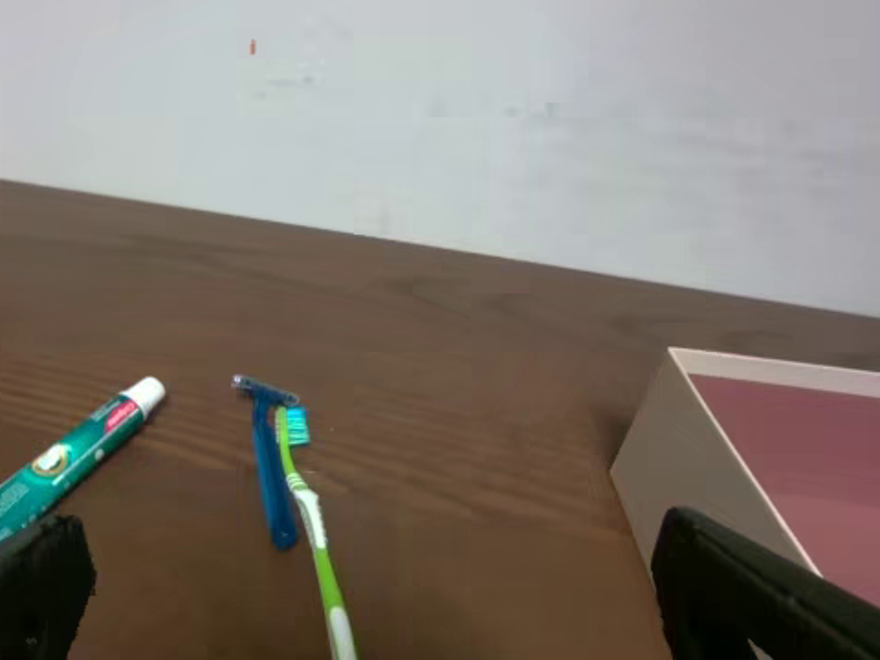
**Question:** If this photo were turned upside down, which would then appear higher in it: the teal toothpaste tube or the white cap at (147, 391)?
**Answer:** The teal toothpaste tube

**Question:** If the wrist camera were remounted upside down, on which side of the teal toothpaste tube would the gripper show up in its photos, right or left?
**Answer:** Left

